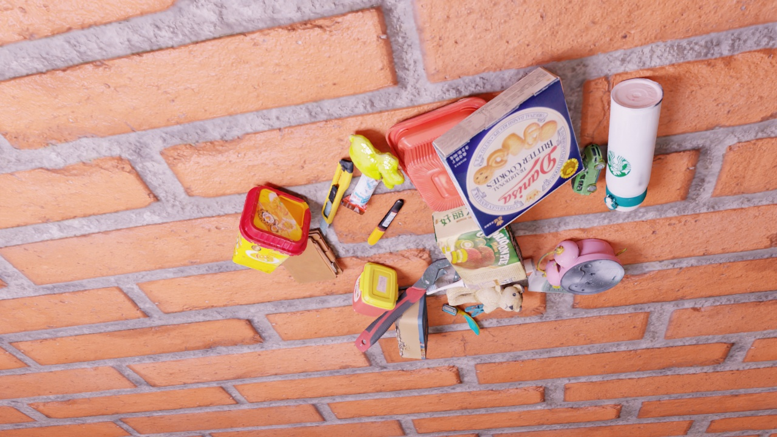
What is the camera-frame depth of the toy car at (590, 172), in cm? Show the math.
Edge pixels: (598, 145), (580, 194)
True size across the view ≈ 8.3 cm
Size in pixels = √((598 - 580)² + (194 - 145)²) = 52 px
Focal length ≈ 560 px
Depth = focal length × true size / size in pixels = 560 × 8.3 / 52 = 89.4 cm
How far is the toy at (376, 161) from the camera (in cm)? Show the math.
Edge pixels: (349, 146), (404, 180)
True size across the view ≈ 9.9 cm
Size in pixels = √((404 - 349)² + (180 - 146)²) = 65 px
Depth = focal length × true size / size in pixels = 560 × 9.9 / 65 = 85.3 cm
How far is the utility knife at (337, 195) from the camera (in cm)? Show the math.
Edge pixels: (349, 159), (322, 232)
True size across the view ≈ 13.2 cm
Size in pixels = √((349 - 322)² + (232 - 159)²) = 78 px
Depth = focal length × true size / size in pixels = 560 × 13.2 / 78 = 94.8 cm
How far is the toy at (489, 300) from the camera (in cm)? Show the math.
Edge pixels: (447, 301), (522, 297)
True size across the view ≈ 15.4 cm
Size in pixels = √((522 - 447)² + (301 - 297)²) = 75 px
Depth = focal length × true size / size in pixels = 560 × 15.4 / 75 = 115.0 cm
